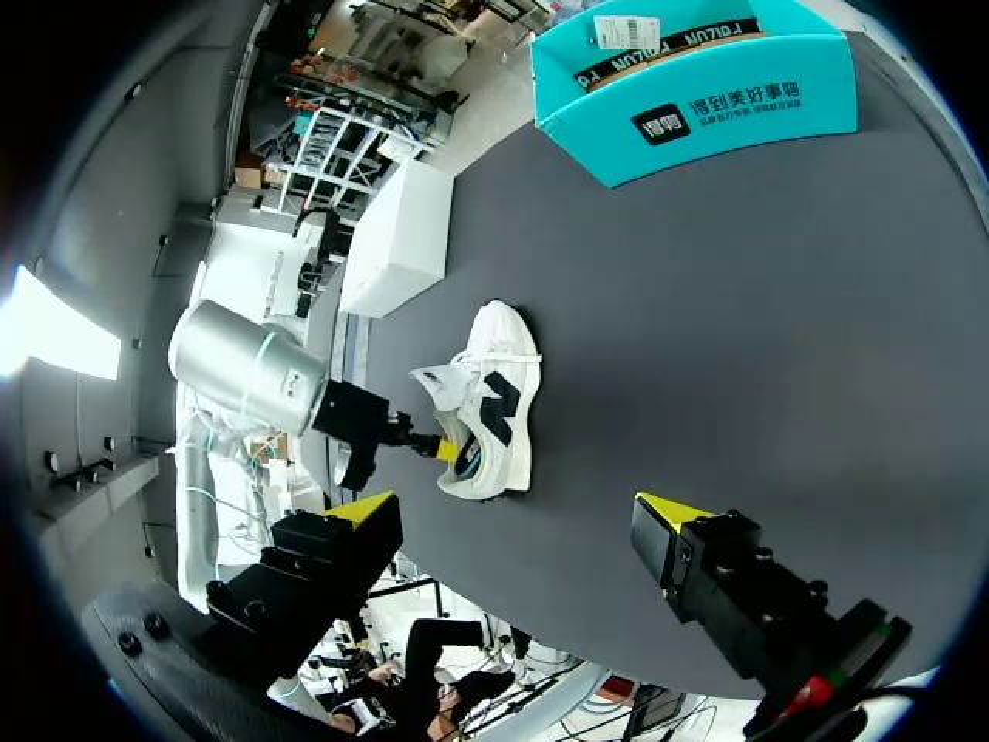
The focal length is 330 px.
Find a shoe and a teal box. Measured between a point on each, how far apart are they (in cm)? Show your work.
Shoe: at (482, 393), depth ≈ 42.6 cm
Teal box: at (654, 116), depth ≈ 24.5 cm
Gap across the image ≈ 36.4 cm
Depth gap = 42.6 − 24.5 = 18.1 cm
Distance = √(gap across the image² + depth gap²) = √(36.4² + 18.1²) = 40.7 cm
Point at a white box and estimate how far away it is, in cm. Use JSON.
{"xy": [396, 258], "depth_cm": 59.2}
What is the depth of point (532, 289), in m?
0.489
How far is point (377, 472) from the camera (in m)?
0.878
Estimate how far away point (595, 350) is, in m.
0.402
